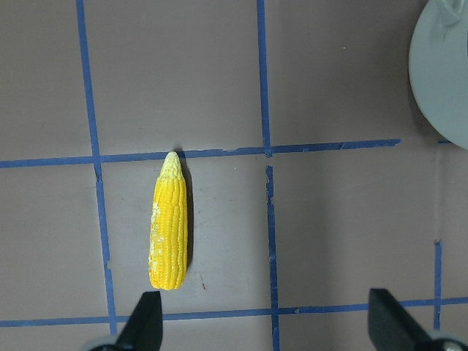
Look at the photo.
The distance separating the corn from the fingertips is 30.1 cm.
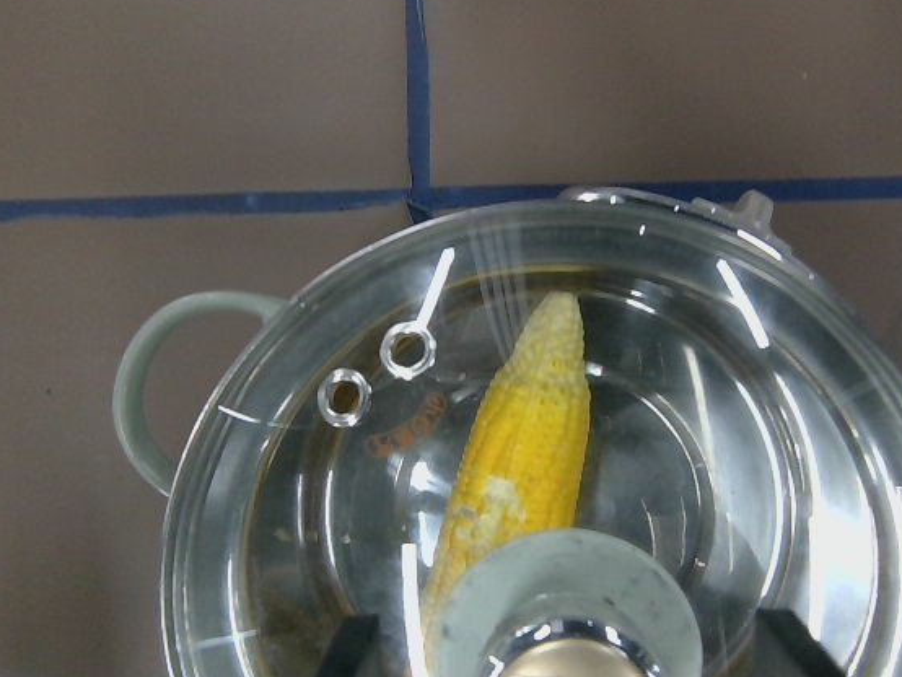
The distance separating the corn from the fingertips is 10.7 cm.
